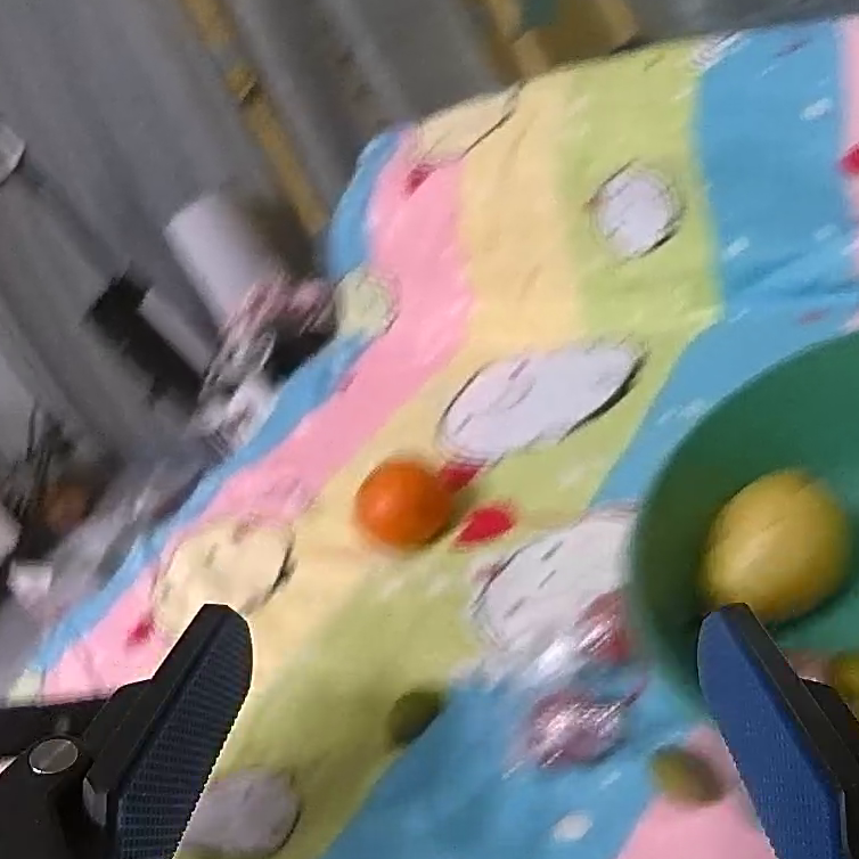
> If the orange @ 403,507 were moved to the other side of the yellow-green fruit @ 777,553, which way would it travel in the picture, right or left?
Right
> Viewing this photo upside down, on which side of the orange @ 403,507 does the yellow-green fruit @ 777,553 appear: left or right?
Left
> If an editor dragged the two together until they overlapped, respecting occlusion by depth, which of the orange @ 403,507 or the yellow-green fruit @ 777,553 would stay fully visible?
The yellow-green fruit
